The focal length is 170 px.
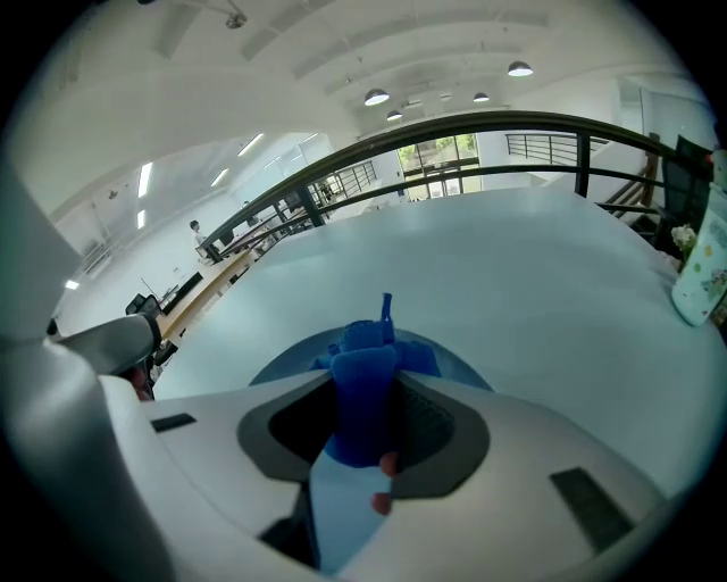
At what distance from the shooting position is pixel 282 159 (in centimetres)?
463.0

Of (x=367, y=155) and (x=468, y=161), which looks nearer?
(x=367, y=155)

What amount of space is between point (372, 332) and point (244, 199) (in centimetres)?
771.0

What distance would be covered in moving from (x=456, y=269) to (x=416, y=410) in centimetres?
21.9

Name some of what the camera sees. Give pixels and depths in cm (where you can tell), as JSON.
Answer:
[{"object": "plate", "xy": [460, 367], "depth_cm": 11.5}, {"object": "cloth", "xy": [361, 399], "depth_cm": 8.4}, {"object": "bottle", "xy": [704, 263]}]

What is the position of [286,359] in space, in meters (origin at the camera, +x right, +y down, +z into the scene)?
(-0.086, 0.087, 0.173)

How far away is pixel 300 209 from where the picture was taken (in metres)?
3.289

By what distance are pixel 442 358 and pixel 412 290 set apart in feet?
0.401

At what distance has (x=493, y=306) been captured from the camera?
16.9cm

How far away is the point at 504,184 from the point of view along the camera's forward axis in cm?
415.5

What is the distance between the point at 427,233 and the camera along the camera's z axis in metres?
0.351

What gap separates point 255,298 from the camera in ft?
1.299

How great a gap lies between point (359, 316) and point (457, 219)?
12.82 inches

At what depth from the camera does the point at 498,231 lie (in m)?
0.274

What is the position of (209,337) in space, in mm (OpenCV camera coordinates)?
(-387, 138, 331)

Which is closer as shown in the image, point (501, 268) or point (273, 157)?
point (501, 268)

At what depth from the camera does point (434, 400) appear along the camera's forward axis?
0.060 meters

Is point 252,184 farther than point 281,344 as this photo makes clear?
Yes
